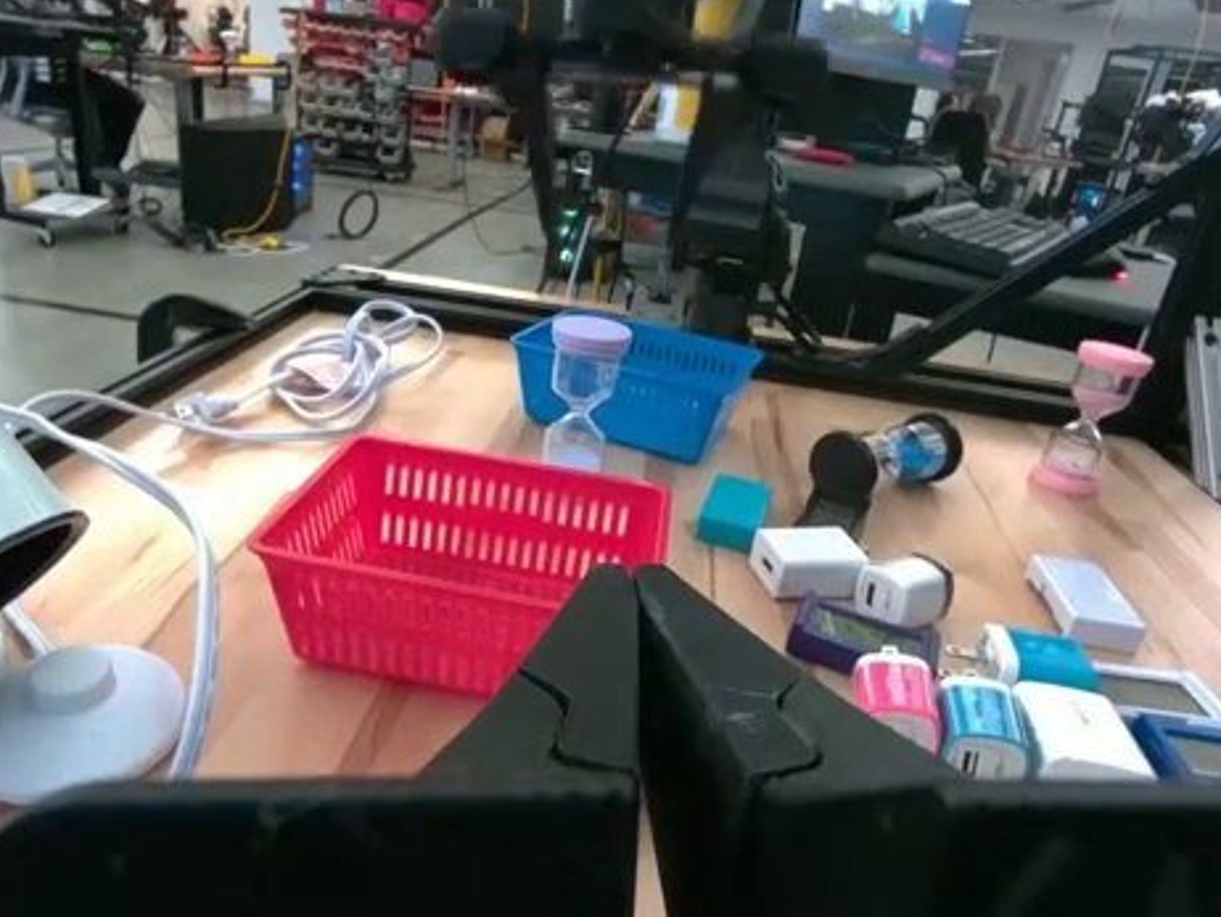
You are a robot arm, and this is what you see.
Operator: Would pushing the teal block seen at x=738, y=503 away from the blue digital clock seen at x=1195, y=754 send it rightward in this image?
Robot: no
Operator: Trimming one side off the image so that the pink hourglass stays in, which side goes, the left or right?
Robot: left
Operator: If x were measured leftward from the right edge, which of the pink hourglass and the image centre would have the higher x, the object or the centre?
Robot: the centre
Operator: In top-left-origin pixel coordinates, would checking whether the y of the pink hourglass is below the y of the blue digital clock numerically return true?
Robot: yes
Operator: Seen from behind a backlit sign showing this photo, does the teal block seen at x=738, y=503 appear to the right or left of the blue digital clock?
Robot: right
